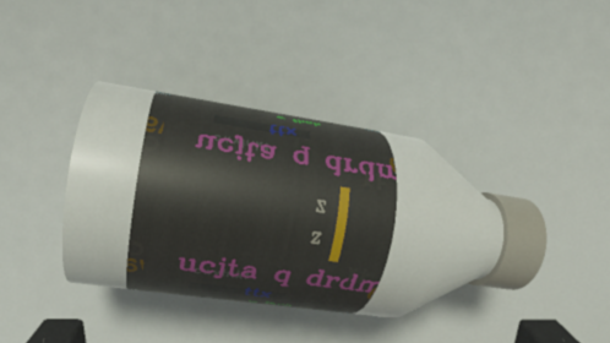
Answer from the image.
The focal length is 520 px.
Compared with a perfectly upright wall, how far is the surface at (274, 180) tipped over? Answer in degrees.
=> 64
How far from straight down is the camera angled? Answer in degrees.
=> 15
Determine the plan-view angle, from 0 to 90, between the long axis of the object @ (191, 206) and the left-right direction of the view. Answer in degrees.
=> 11
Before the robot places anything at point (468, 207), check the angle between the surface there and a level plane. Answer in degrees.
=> 43
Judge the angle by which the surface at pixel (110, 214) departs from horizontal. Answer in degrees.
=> 3
